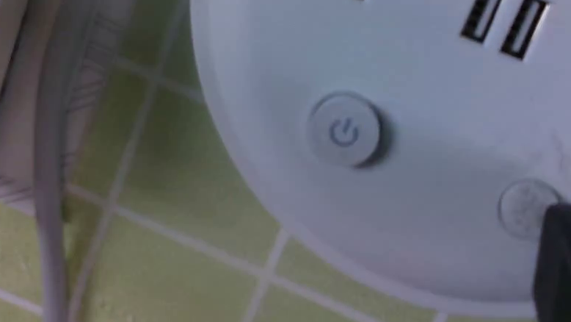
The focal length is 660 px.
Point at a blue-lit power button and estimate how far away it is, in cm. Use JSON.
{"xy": [345, 119], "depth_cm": 13.9}
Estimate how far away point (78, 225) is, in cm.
18.7
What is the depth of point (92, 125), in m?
0.181
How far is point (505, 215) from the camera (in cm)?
14.0
